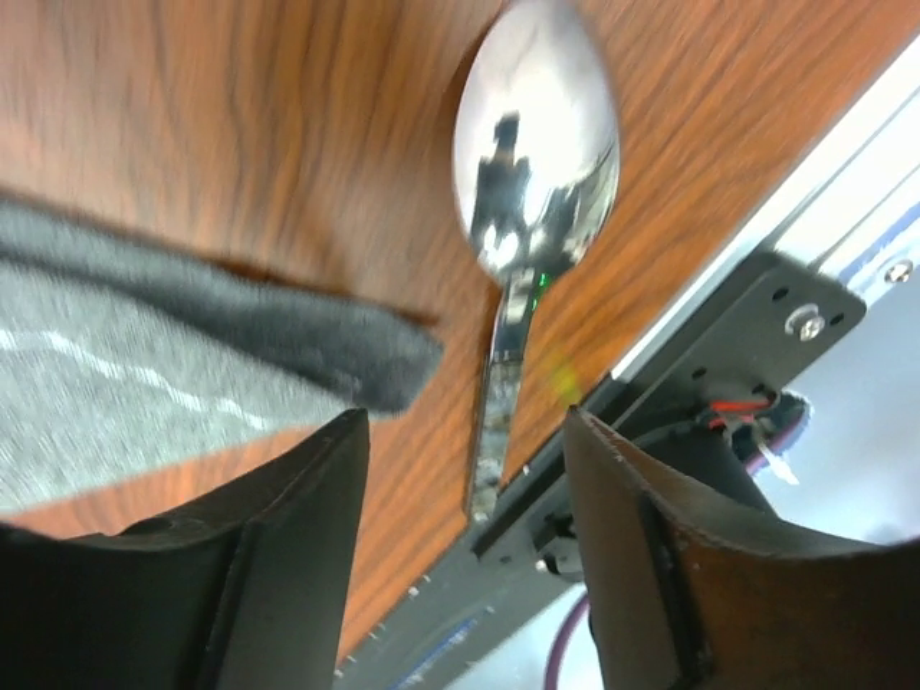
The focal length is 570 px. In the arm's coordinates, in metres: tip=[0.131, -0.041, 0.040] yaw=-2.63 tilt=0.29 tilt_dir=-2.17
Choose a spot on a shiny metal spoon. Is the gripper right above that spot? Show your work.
Shiny metal spoon: pixel (538, 135)
Spot straight below the gripper: (442, 350)
Gap right in the image ≈ 0.023 m
Gap up in the image ≈ 0.065 m
Image right, in the arm's axes = (cos(yaw), sin(yaw)) = (cos(-2.63), sin(-2.63)) = (-0.872, -0.490)
Image up, in the arm's axes = (-sin(yaw), cos(yaw)) = (0.490, -0.872)
Move = gap right * image right + gap up * image up = 0.023 * (-0.872, -0.490) + 0.065 * (0.490, -0.872) = (0.012, -0.068) m
Target = tip + move = (0.131, -0.041) + (0.012, -0.068) = (0.143, -0.109) m
Length of the move = sqrt(0.012^2 + (-0.068)^2) = 0.069 m
Lined up (within 0.02 m)? 0.069 >= 0.02, so no
